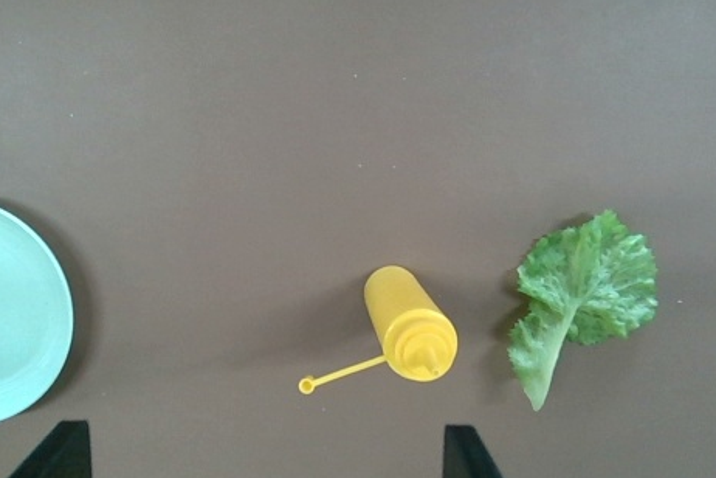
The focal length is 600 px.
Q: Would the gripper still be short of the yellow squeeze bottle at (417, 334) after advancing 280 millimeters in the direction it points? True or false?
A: False
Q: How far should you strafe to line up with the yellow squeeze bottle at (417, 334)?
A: Right by 7.9 centimeters
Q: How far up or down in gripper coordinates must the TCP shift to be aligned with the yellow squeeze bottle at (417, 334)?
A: Down by 3.7 centimeters
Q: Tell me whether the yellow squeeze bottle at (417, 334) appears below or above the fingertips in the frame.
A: Above
